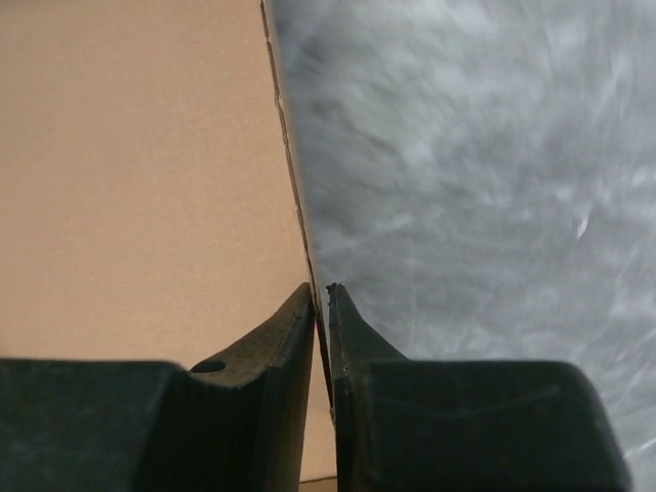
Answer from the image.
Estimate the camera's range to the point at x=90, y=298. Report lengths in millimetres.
182 millimetres
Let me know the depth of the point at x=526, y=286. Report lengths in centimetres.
19.7 centimetres
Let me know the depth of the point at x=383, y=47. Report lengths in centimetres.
16.4 centimetres
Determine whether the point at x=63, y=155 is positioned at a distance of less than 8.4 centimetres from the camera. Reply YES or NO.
NO
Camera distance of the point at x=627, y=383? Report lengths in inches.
8.5 inches
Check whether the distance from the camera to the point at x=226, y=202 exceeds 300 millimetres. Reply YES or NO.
NO
